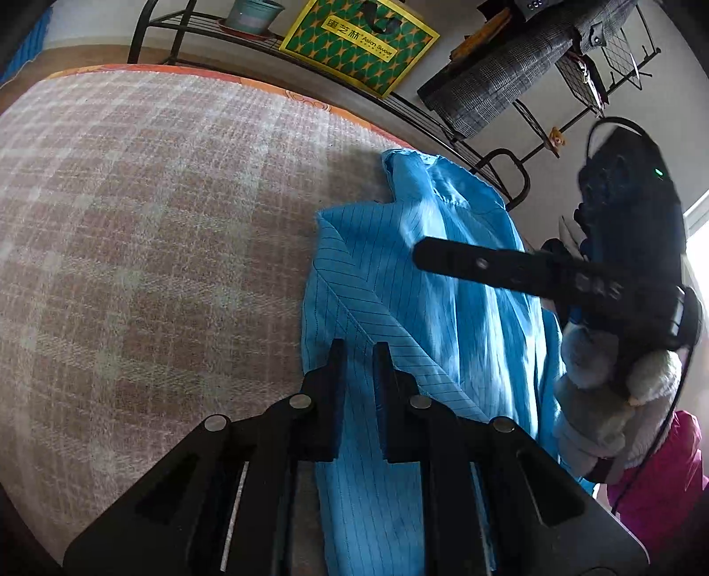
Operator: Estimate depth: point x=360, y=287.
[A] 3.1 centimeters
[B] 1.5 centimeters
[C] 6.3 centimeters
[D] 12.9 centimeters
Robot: D
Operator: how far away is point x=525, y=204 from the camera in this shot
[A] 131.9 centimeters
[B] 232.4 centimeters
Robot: A
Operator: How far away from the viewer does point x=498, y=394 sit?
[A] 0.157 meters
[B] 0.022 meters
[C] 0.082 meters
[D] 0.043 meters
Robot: A
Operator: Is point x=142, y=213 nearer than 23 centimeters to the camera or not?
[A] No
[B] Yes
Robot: B
